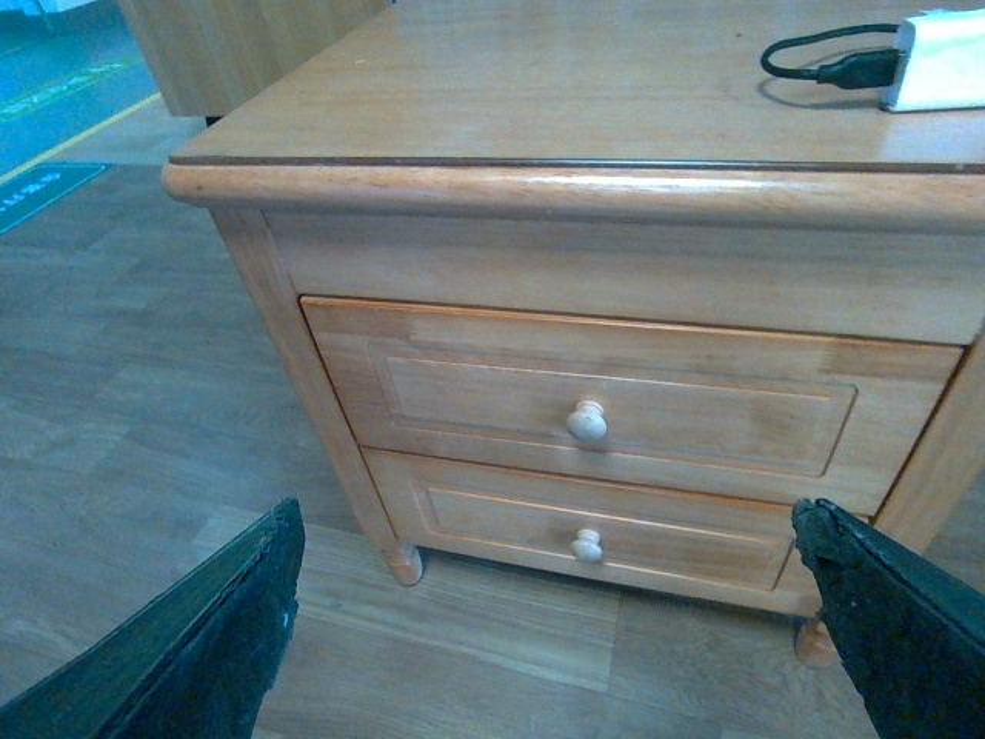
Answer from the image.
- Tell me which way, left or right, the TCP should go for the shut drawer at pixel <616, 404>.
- For the shut drawer at pixel <616, 404>, it's right.
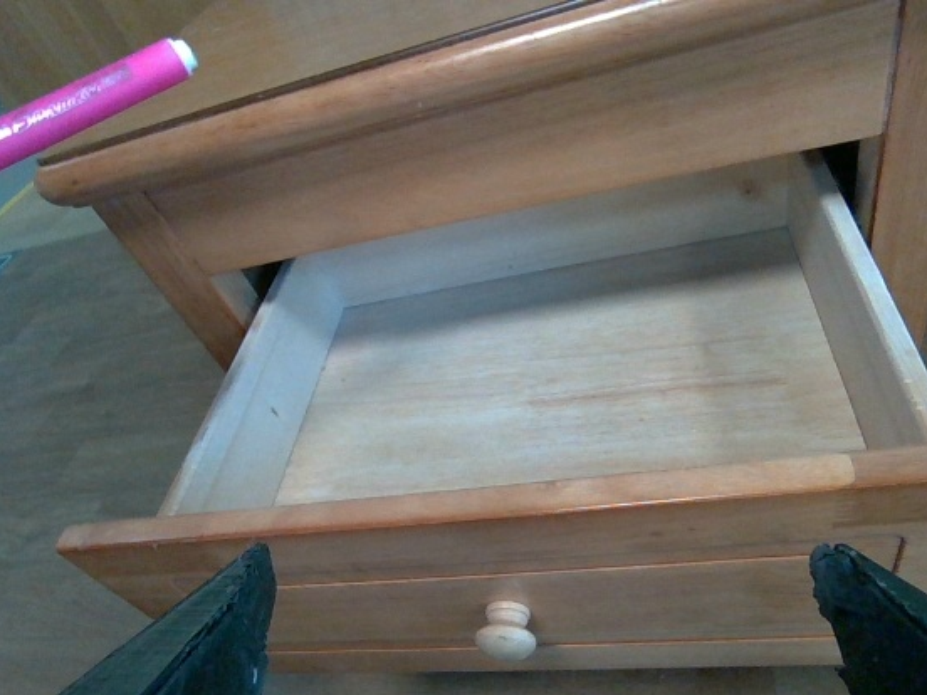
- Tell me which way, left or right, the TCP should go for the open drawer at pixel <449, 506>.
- For the open drawer at pixel <449, 506>, it's left.
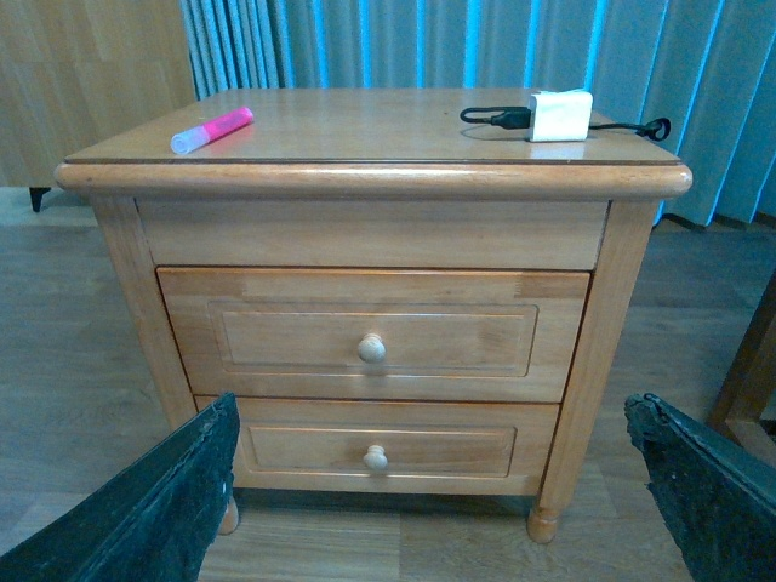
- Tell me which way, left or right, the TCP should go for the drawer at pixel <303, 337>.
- For the drawer at pixel <303, 337>, it's left.
